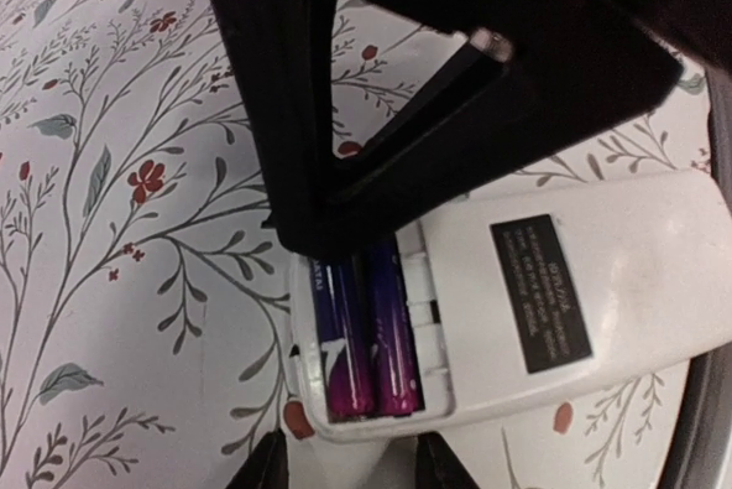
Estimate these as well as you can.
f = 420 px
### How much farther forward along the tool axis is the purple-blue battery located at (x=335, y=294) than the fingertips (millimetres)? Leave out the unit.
19

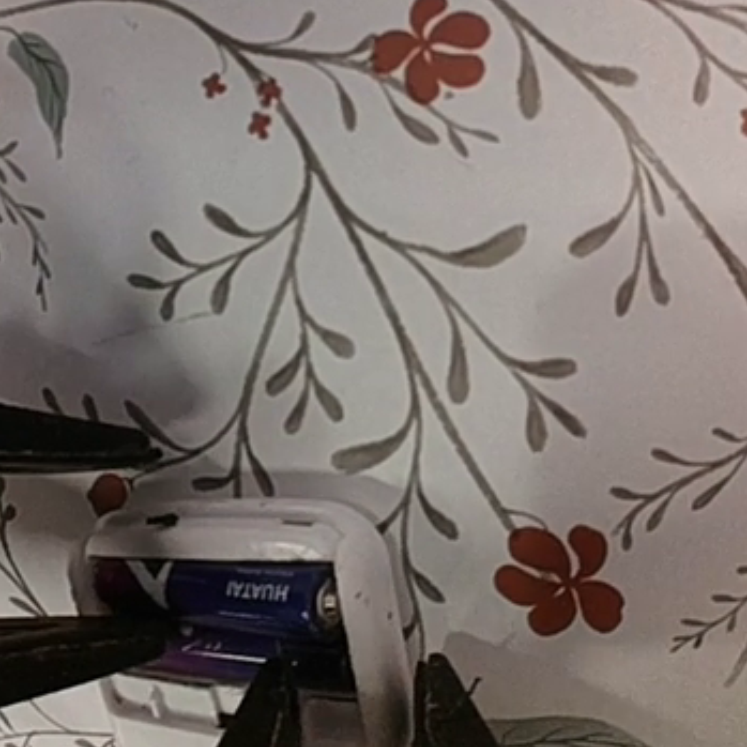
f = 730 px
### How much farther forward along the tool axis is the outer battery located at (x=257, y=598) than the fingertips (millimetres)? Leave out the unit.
5

